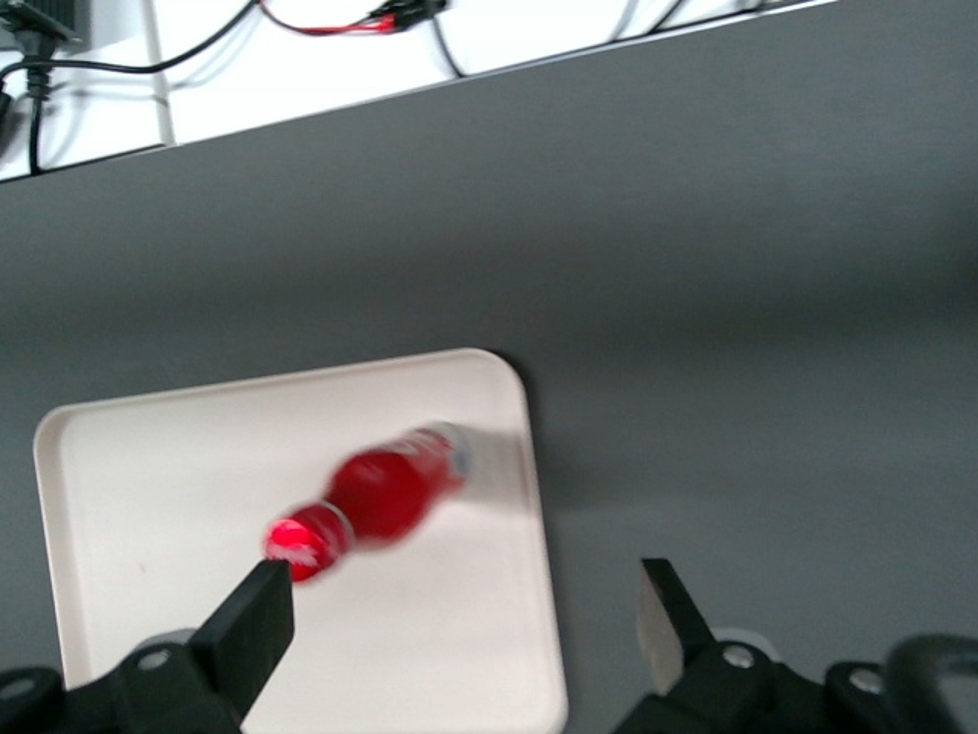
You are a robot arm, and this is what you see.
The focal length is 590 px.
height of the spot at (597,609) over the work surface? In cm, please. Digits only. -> 0.0
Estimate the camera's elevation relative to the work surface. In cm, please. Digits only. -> 39.0
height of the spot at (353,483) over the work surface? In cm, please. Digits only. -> 13.2
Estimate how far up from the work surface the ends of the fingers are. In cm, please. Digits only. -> 23.9
